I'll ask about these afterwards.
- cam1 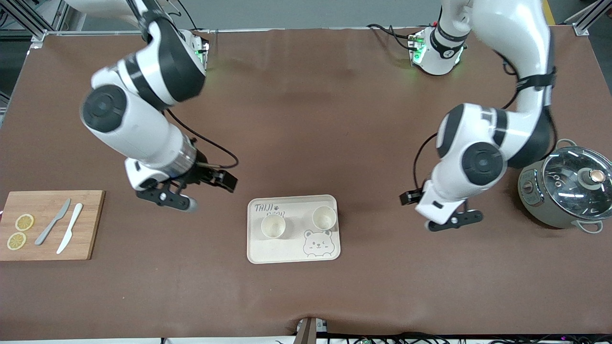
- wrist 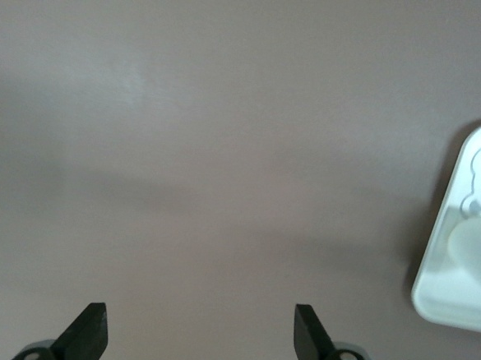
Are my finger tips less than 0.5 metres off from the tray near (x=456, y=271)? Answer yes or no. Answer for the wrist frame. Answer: yes
